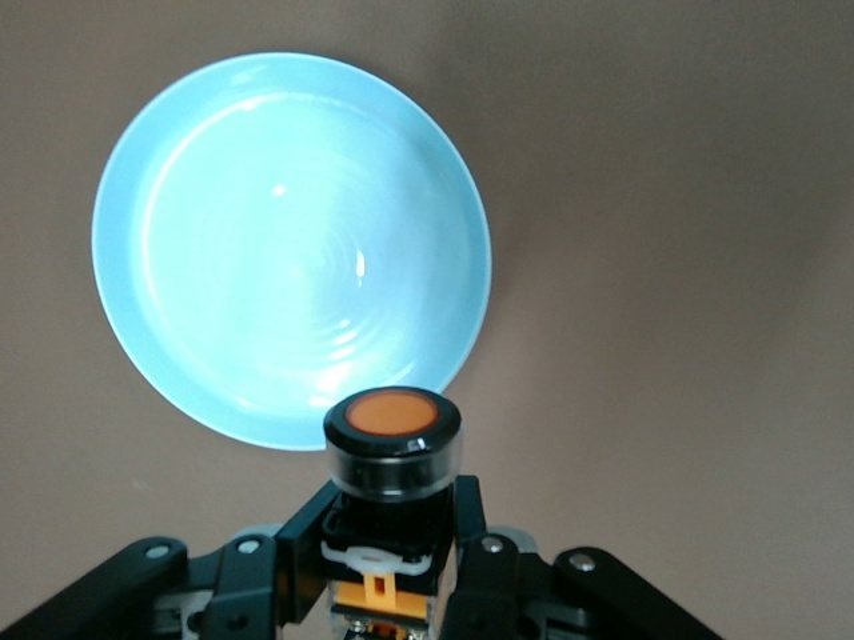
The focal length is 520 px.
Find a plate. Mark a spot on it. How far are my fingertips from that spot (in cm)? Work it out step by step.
Where the fingertips would meet: at (398, 521), depth ≈ 16.4 cm
Plate: at (291, 234), depth ≈ 25.2 cm
Ahead = object depth - fingertip depth = 25.2 - 16.4 = 8.8 cm
Right of the fingertips ≈ -5.8 cm
Down from the fingertips ≈ -10.7 cm
Total distance = sqrt(ahead^2 + right^2 + down^2) = sqrt(8.8^2 + (-5.8)^2 + (-10.7)^2) = 15.0 cm
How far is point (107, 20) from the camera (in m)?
0.233
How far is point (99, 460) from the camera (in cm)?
28.2
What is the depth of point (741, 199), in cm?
25.6
